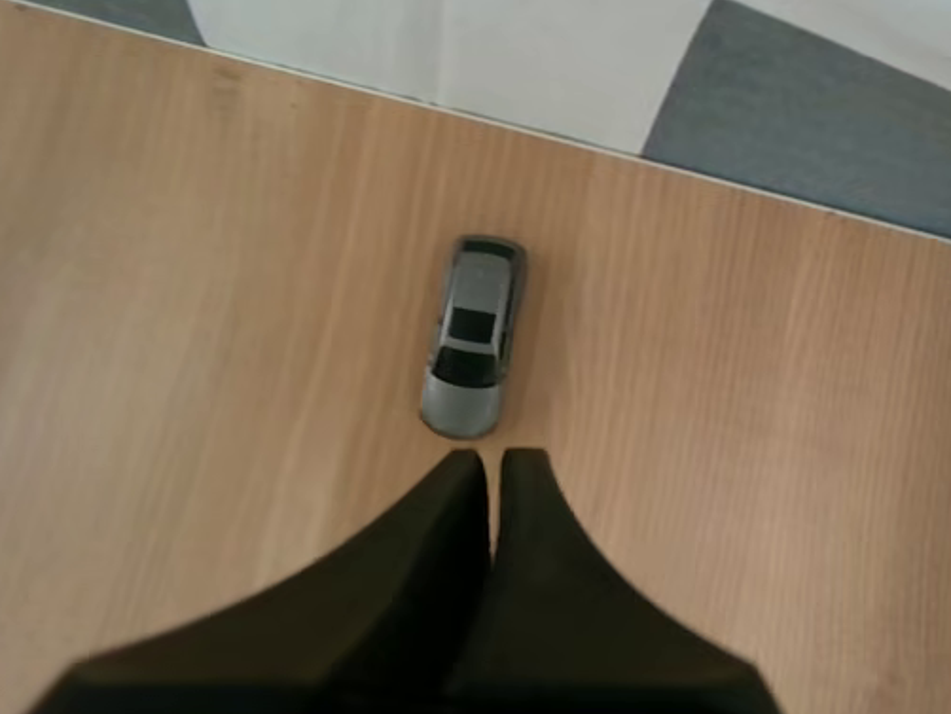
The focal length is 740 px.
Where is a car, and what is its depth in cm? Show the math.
Position in the image: (484, 283)
Edges: (453, 438), (493, 237)
Span in the image = √((493 − 453)² + (438 − 237)²) = 205 px
Actual span ≈ 6.6 cm
Depth = focal length × actual span / span in the image = 740 × 6.6 / 205 = 23.8 cm
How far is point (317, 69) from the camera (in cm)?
25.7
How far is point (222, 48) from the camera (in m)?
0.253
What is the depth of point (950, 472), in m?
0.274
